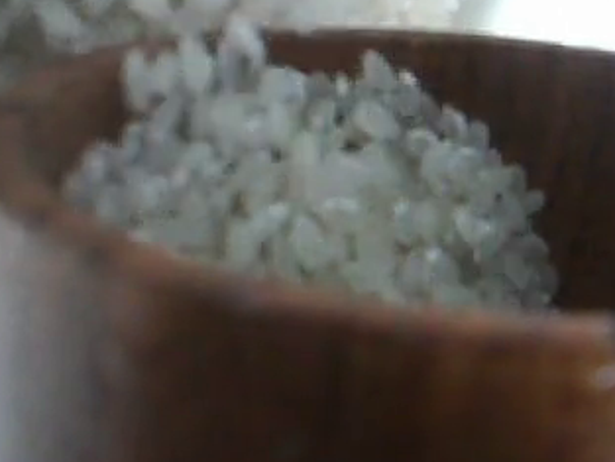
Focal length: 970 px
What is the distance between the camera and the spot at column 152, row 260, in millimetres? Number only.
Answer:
57
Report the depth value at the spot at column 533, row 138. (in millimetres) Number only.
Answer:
116
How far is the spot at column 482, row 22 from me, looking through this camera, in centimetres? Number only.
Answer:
15.2
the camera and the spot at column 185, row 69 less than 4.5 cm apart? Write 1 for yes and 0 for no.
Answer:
0
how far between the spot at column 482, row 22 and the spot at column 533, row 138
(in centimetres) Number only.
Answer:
4.2
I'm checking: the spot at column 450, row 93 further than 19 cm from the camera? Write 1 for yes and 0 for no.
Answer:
0
